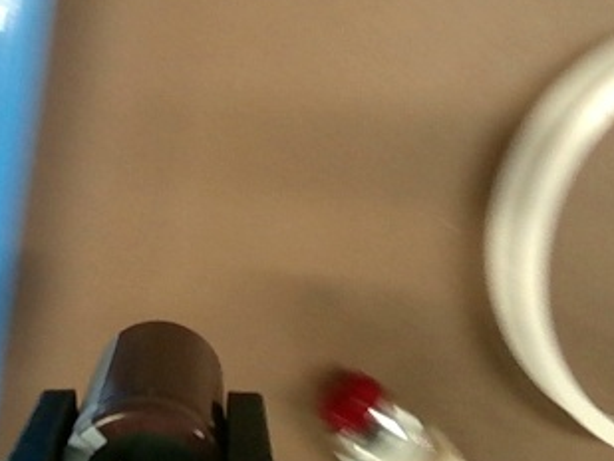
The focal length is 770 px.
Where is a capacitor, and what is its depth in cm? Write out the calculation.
Position in the image: (146, 434)
Opposite edges: (68, 442), (227, 442)
Apparent size = 227 - 68 = 159 px
Real size ≈ 2.8 cm
Depth = focal length × real size / apparent size = 770 × 2.8 / 159 = 13.6 cm
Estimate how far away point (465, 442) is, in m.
0.290
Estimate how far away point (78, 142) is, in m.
0.261
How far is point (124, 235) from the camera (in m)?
0.267
